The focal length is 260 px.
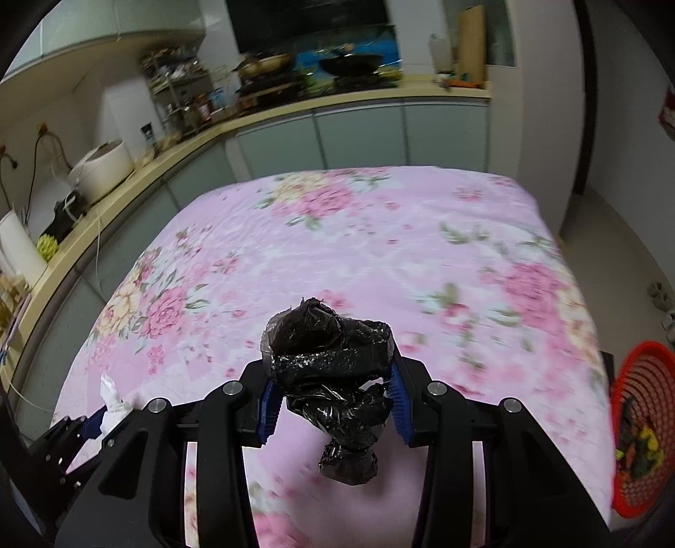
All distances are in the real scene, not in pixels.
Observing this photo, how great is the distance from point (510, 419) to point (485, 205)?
0.32 m

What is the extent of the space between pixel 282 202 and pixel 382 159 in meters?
0.80

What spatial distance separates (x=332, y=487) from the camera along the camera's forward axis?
5.03 inches

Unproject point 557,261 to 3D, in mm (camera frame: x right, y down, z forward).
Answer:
(246, -17, 208)

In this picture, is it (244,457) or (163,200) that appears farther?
(163,200)

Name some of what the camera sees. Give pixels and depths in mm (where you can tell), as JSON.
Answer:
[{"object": "crumpled black plastic bag", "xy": [331, 380], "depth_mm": 87}, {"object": "red mesh basket", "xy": [641, 422]}]

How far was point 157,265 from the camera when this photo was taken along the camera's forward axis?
35.3 cm

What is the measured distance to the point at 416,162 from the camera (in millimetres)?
1013

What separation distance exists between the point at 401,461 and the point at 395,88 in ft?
3.68

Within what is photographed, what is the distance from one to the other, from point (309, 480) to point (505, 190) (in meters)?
0.43

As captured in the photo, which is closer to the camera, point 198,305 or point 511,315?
point 511,315

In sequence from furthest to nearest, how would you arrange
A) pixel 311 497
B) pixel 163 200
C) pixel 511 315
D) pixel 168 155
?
pixel 168 155
pixel 163 200
pixel 511 315
pixel 311 497

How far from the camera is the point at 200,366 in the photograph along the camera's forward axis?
21.4 centimetres

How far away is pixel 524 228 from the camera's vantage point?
254 millimetres

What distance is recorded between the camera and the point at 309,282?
0.26 meters

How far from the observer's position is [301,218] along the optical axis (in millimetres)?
350

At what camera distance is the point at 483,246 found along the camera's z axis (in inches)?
9.73

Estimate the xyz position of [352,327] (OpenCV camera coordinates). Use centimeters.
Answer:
(0.6, 1.8, 9.4)
